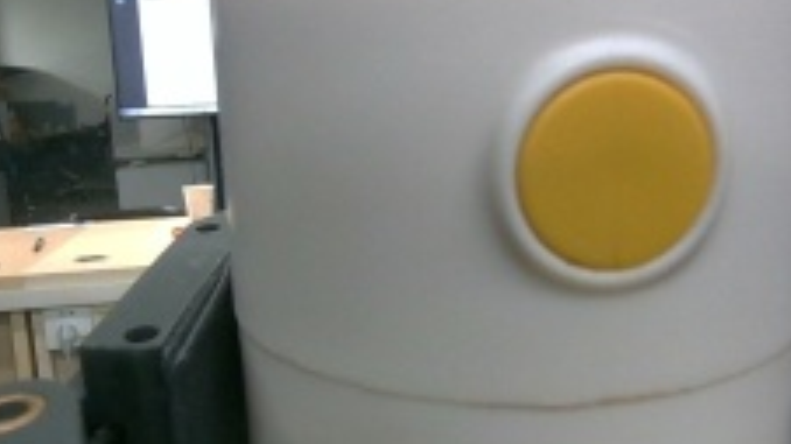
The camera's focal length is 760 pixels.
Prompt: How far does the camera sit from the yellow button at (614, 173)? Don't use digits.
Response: Five centimetres

